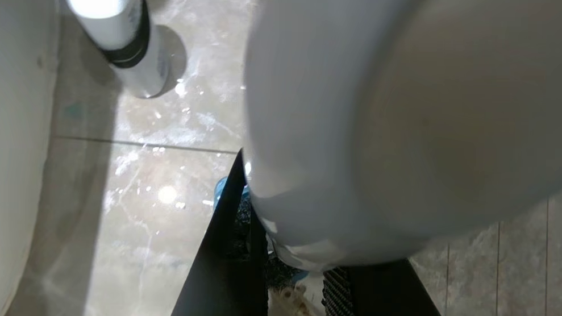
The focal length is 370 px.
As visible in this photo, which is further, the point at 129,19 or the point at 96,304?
the point at 96,304

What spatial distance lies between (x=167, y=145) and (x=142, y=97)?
0.251ft

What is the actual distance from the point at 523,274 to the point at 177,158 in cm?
55.2

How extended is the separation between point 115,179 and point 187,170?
9.9cm

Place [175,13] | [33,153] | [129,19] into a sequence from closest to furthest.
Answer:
[129,19]
[33,153]
[175,13]

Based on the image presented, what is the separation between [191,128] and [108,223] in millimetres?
176

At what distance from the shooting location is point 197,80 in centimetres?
53.5

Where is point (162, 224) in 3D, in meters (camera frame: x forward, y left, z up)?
(0.505, 0.167, -0.093)

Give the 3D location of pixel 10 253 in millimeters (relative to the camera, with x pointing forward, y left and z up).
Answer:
(430, 337, -119)

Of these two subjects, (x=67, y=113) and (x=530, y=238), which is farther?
(x=530, y=238)

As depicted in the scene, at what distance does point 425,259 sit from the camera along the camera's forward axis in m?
0.532

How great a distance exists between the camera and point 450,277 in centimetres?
55.4

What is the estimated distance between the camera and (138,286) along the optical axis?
1.612 feet

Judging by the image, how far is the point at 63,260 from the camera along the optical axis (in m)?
0.476

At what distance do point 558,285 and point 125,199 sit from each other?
0.668 metres

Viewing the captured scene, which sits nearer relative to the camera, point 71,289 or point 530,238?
point 71,289

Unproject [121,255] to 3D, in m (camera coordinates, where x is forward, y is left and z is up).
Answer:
(0.490, 0.221, -0.135)

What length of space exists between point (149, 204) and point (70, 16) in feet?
0.954

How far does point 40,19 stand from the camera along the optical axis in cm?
45.9

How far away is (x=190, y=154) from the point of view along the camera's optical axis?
1.716ft

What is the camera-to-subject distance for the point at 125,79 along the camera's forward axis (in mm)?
435

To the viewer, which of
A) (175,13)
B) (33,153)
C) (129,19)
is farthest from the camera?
(175,13)

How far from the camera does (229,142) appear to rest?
0.537 metres
